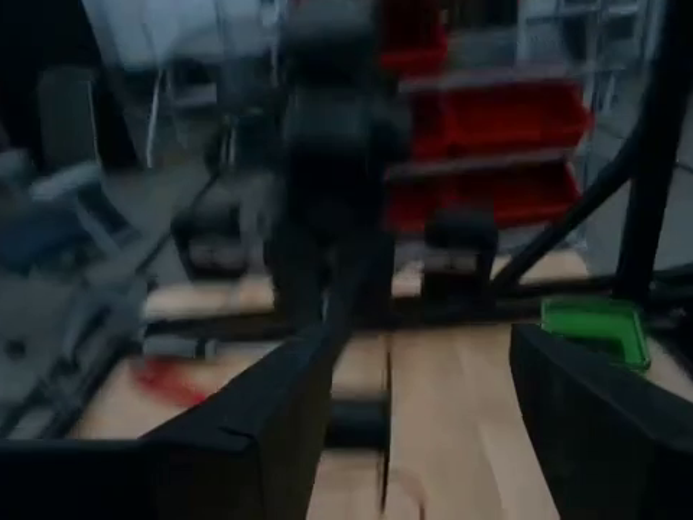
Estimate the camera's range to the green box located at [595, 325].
0.564 m
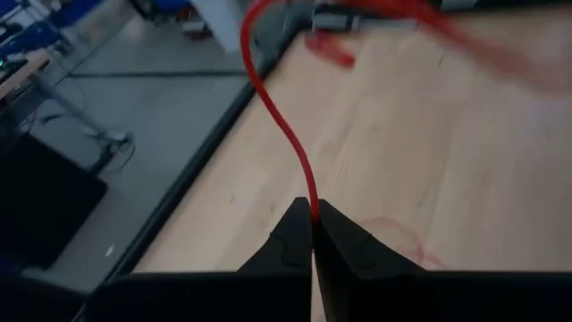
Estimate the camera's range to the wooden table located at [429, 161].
0.332 m
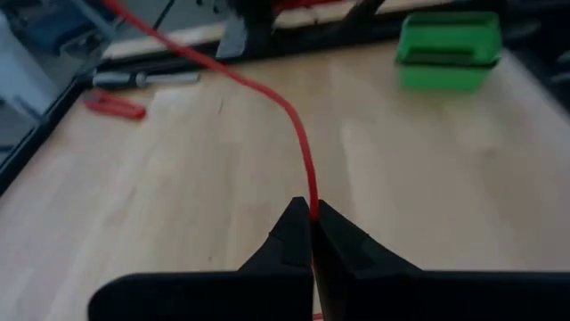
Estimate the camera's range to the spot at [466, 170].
0.296 m
